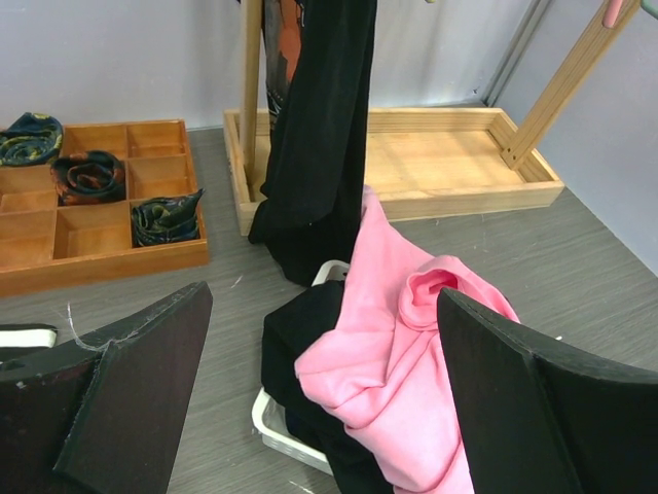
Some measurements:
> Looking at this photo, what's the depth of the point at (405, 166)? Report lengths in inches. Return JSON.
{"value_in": 29}
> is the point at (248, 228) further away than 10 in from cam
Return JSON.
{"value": true}
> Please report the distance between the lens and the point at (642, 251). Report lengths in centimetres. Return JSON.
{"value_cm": 75}
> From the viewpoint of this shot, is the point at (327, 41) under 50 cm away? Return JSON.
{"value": true}
